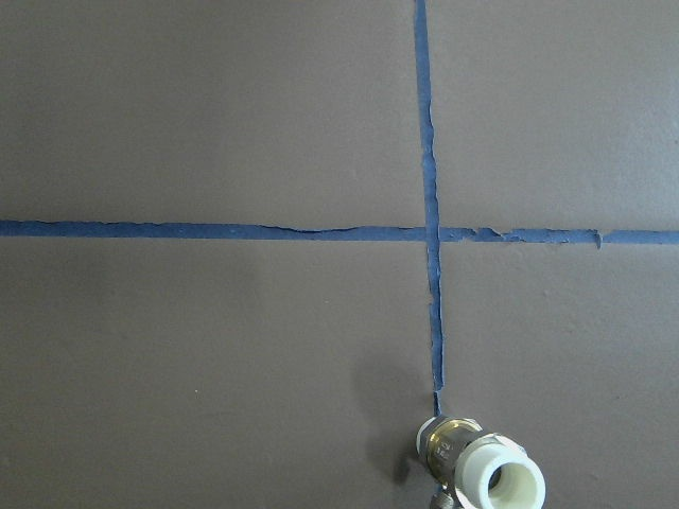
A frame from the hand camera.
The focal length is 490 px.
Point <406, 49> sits 360 millimeters from the camera.
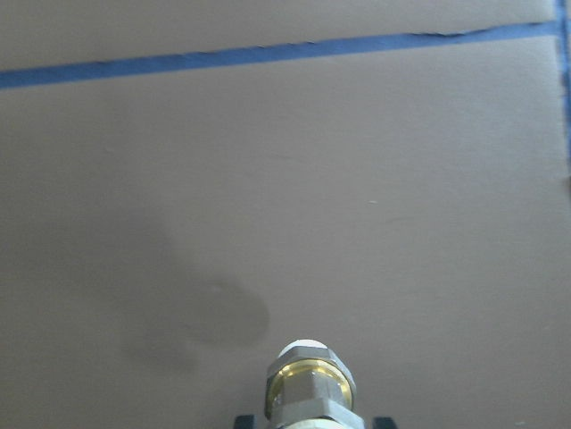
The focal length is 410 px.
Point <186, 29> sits 243 millimeters from the camera.
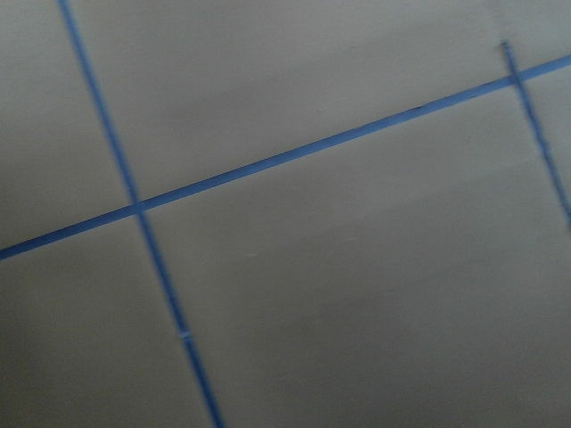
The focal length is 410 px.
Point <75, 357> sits 404 millimeters from the camera.
